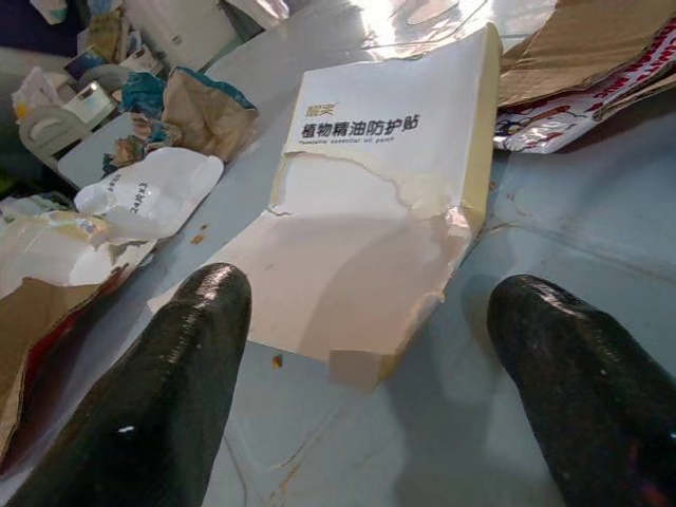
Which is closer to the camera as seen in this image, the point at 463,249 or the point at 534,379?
the point at 534,379

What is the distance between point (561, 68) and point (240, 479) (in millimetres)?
169

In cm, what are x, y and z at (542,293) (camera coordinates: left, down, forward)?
(-4.2, 0.9, 8.9)

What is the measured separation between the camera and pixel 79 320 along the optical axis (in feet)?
0.781

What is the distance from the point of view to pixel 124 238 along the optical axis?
24.5 cm

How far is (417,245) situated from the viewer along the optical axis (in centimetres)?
13.0

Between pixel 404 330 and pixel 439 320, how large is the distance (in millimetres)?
14

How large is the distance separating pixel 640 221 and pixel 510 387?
5.4 cm

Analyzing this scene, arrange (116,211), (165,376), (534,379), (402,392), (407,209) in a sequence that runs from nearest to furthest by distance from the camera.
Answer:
1. (165,376)
2. (534,379)
3. (402,392)
4. (407,209)
5. (116,211)

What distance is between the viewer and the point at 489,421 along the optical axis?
9.1 centimetres

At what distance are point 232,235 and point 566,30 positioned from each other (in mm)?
172

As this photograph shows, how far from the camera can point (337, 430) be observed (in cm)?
10.8

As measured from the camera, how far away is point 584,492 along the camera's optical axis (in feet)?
0.222

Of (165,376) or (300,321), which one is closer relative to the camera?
(165,376)

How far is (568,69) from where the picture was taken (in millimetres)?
152

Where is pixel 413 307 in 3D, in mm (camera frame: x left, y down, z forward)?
(-19, 15, 110)

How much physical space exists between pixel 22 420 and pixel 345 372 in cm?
17.7

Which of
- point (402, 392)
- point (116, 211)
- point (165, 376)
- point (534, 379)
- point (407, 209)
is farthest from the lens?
point (116, 211)

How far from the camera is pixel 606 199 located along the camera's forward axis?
116 mm

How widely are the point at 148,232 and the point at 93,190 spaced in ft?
0.166

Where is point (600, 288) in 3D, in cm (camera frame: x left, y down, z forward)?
(-6.0, 1.0, 9.9)

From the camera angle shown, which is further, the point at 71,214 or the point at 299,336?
the point at 71,214

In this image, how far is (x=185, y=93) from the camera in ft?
0.924
